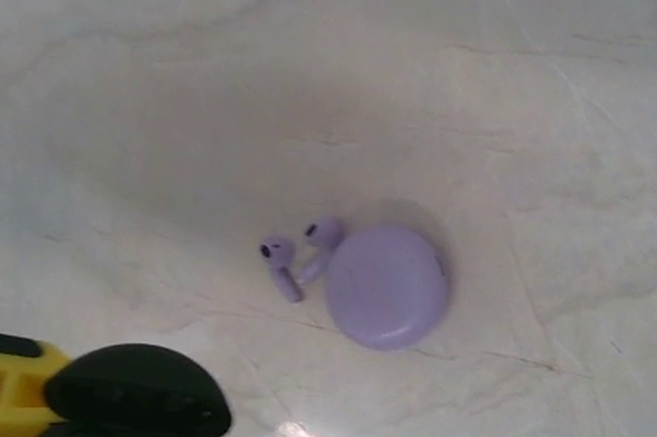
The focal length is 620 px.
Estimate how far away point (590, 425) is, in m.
0.214
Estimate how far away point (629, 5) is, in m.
0.208
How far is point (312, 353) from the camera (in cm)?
27.1
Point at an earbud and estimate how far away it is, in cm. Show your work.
Position in the image: (278, 248)
Edge pixels: (271, 236), (300, 300)
Apparent size = sqrt((300 - 271)^2 + (300 - 236)^2) = 70 px
Real size: about 3.1 cm
Depth = focal length * real size / apparent size = 620 * 3.1 / 70 = 27.5 cm
